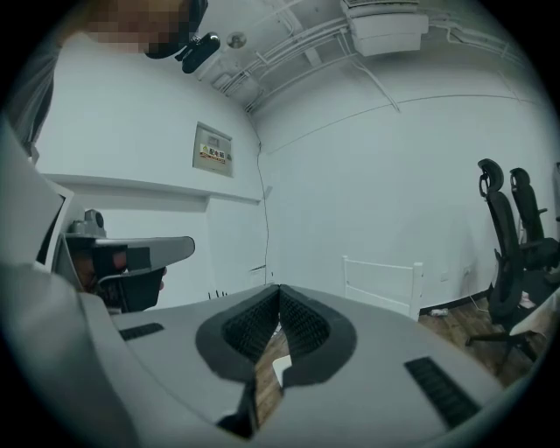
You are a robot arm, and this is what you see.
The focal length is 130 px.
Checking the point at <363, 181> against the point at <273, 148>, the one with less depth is the point at <363, 181>.
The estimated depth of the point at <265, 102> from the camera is 59.5 inches.
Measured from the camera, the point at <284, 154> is 57.4 inches away.
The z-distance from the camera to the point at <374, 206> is 39.0 inches.
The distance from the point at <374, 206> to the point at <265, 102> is 77.3 inches.
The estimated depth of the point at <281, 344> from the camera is 38.0 inches.
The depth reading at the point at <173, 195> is 34.8 inches.
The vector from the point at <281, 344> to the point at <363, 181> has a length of 65.2 inches.
